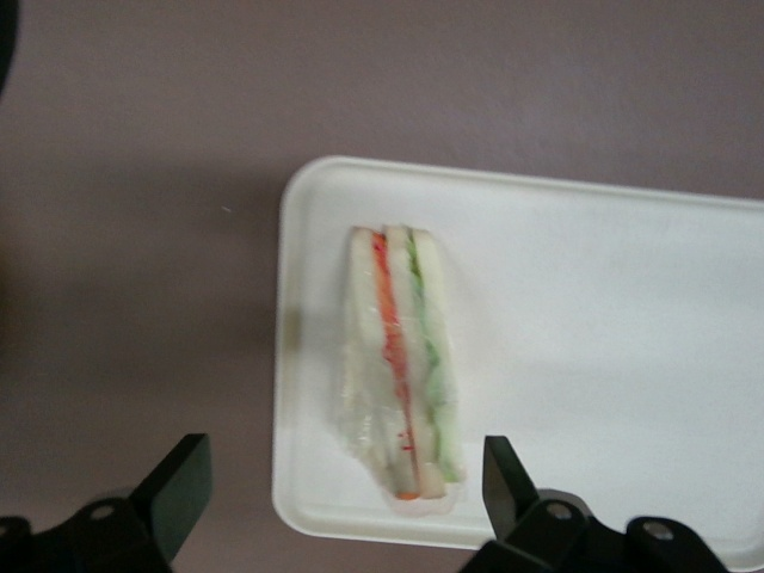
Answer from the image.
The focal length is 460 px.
Is the gripper pointing at the sandwich at x=400, y=358 tightly enough, meaning within 4 cm? (Y/N)
Y
How far is it from the fingertips to the cream tray at x=597, y=346?
The distance separating the cream tray at x=597, y=346 from the fingertips is 20.7 cm.
Determine the axial distance between the fingertips and the sandwich at x=400, y=358.
Counting only the direction the gripper points, the sandwich at x=400, y=358 is ahead of the jaw tips by 7.4 cm.
